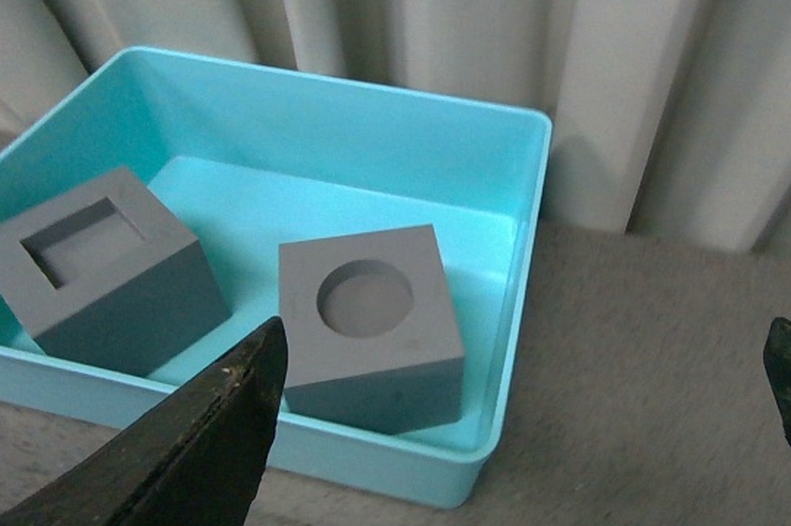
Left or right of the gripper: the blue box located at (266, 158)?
left
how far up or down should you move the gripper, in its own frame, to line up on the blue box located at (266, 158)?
13.7 cm down
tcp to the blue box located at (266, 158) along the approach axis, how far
35.3 cm
